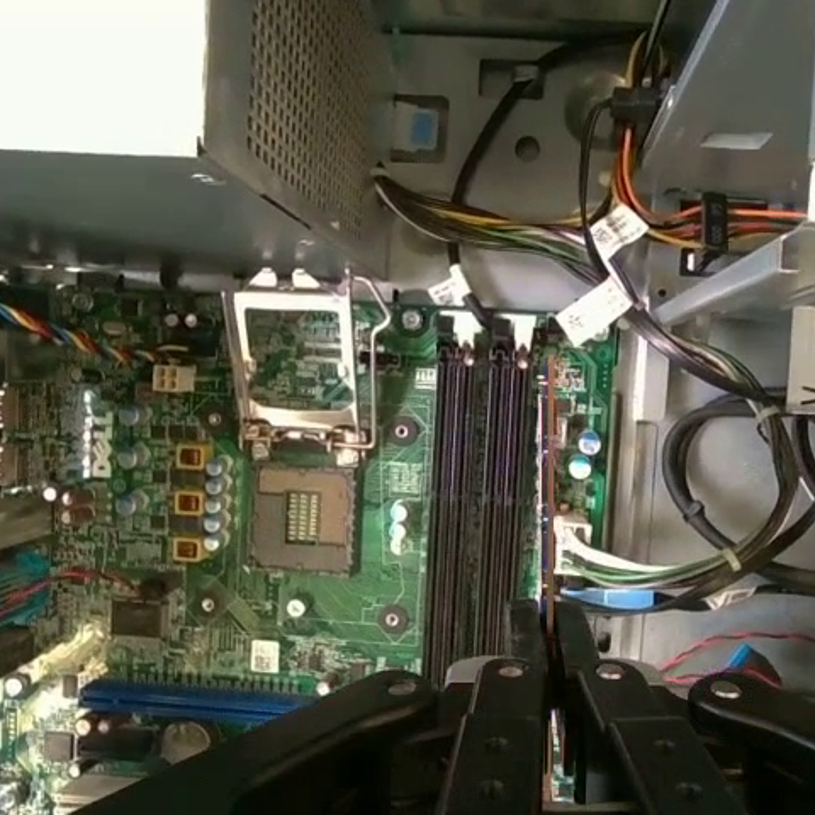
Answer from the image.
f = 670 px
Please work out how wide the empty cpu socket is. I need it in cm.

Around 4.0 cm across.

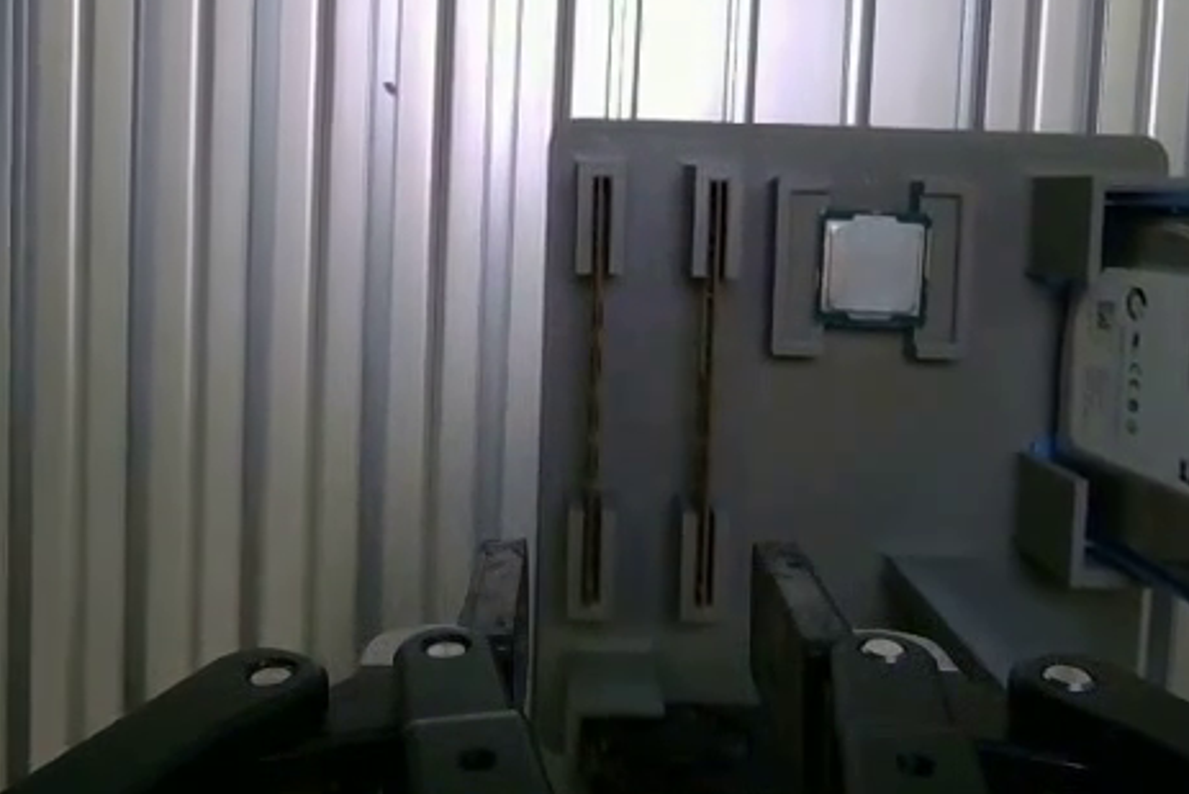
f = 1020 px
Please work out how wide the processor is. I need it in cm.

Around 3.2 cm across.

